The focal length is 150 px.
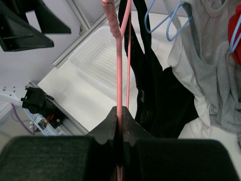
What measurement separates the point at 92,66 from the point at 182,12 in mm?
534

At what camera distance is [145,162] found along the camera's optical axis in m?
0.03

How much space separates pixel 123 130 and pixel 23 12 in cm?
35.6

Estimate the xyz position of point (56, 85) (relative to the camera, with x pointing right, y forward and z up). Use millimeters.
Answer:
(-333, 758, 34)

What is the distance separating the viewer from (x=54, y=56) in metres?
0.87

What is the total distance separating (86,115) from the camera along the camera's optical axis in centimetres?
59.9

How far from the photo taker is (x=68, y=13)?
81.4 cm

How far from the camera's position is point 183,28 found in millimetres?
312

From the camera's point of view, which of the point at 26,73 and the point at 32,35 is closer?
the point at 32,35

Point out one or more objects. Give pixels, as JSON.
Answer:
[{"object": "pink hanger", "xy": [119, 68]}]

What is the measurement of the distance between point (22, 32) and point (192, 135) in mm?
490

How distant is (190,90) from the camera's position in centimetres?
42.4

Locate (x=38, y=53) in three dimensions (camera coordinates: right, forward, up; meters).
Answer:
(-0.454, 0.799, 0.214)

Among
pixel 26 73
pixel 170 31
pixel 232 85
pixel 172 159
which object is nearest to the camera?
pixel 172 159

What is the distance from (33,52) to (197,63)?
0.79 m

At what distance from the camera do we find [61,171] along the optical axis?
2.9cm

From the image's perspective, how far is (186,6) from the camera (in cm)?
25.7

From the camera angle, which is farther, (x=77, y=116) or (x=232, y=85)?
(x=77, y=116)
